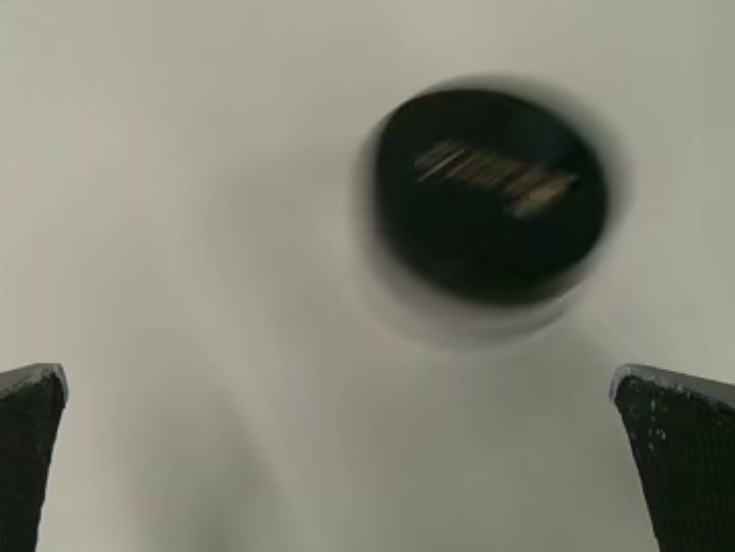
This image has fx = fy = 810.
The distance between the lens and the point at 448,107 is 17.8 cm.
The distance between the lens and the point at 668,438 is 9.3 cm.
The distance between the lens and the point at 438,111 is 17.8 cm.
The distance between the lens and the point at 415,156 is 17.2 cm.
The distance between the lens and the point at 370,310 is 18.2 cm.
The distance between the lens and the point at 200,472 is 16.1 cm.
The camera is separated from the point at 668,386 by 9.3 cm.
